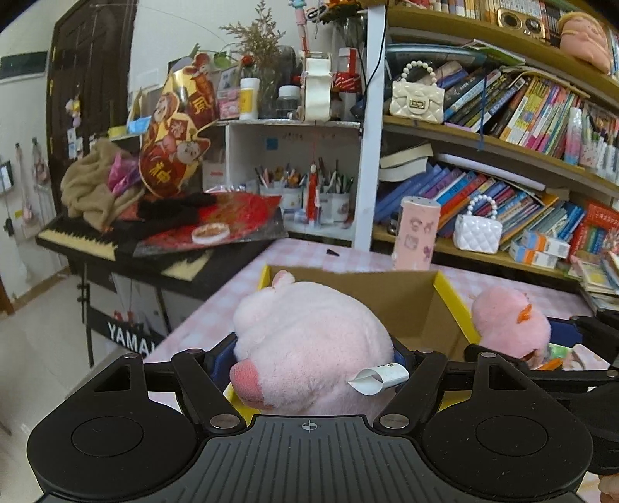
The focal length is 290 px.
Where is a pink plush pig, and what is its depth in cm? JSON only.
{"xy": [309, 344], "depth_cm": 9.6}
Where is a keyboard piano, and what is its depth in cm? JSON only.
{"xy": [96, 240], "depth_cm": 65.1}
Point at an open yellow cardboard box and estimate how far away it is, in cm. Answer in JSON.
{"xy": [444, 288], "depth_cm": 33.9}
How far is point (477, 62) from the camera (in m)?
0.465
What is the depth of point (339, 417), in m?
0.062
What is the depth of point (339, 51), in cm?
61.8
